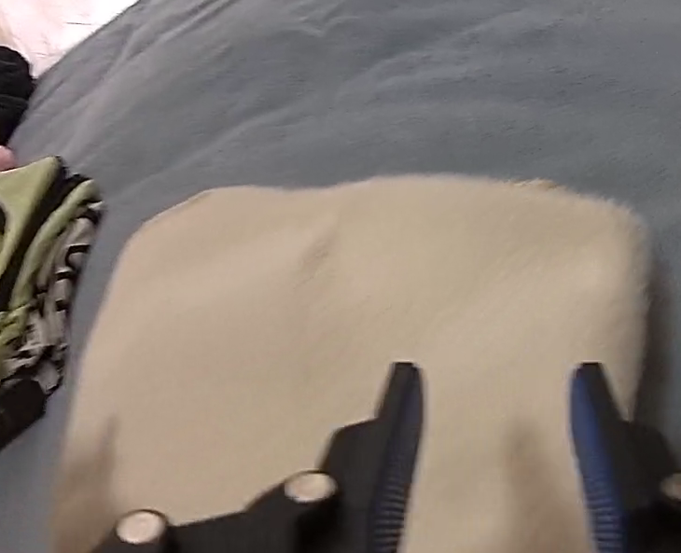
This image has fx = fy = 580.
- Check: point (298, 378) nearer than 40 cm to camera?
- yes
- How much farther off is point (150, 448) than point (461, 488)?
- 7.1 cm
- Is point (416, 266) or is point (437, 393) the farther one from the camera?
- point (416, 266)
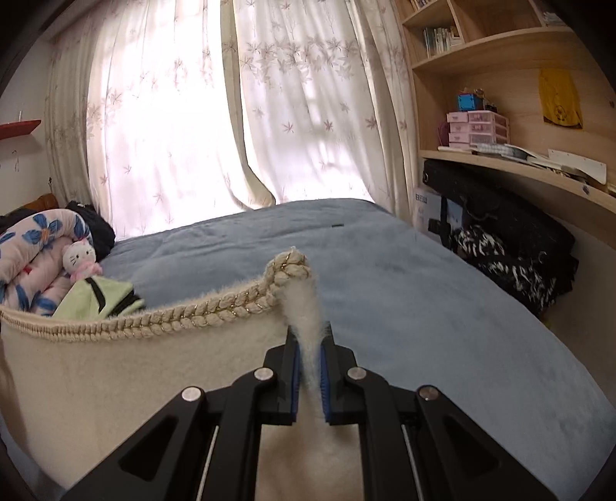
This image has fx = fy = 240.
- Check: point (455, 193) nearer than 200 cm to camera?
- yes
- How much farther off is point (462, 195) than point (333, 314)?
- 32.9 cm
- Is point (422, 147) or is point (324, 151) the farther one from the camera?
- point (324, 151)
